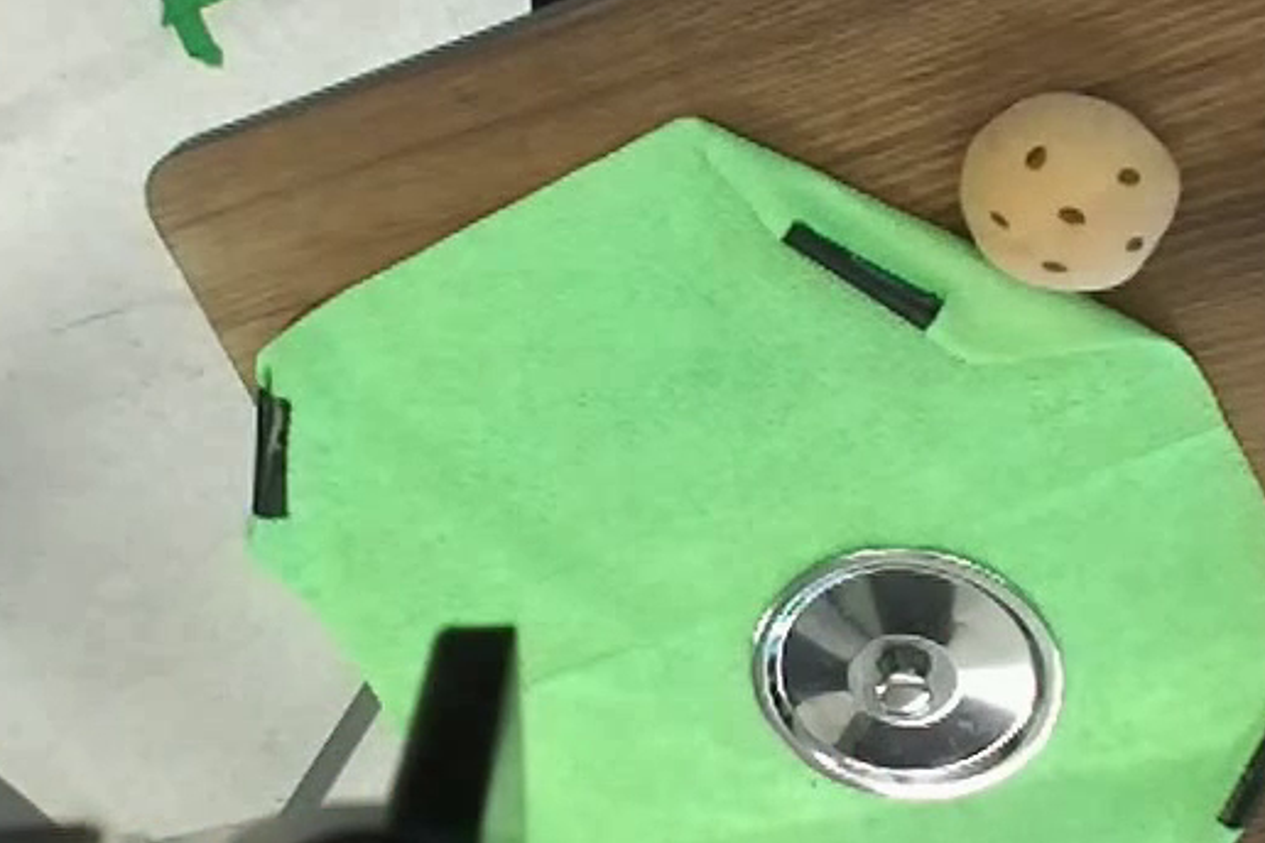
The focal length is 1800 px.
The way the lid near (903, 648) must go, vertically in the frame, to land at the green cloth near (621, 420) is up.
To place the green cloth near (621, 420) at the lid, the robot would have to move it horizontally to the right in the image.
